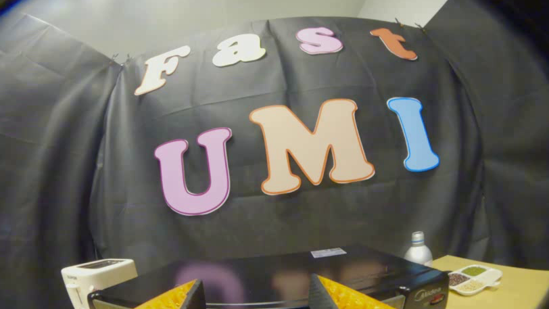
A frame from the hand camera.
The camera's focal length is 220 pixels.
Report the depth difference of point (355,75) with respect to point (354,193).
A: 12.1cm
B: 36.3cm
C: 63.0cm
D: 20.9cm
A
If you stretched a string from point (268,83) straight to point (355,75), how long would it be?
A: 50.5cm
B: 33.1cm
B
What's the length of the vector from point (420,143) to point (74,238)?
A: 132.2cm
B: 49.9cm
C: 81.2cm
A
the camera and point (74,238) less than 30cm apart?
A: No
B: Yes
A
What's the distance to point (82,244) from the camera position?
A: 53.3cm
B: 84.4cm
C: 33.6cm
D: 21.2cm
A
Would point (268,83) be farther from the viewpoint than point (420,143)?
A: Yes
B: No
A
Work out how far point (83,134) is from the camera's viewpoint.
A: 10.7cm
B: 20.1cm
C: 37.6cm
D: 70.4cm
D
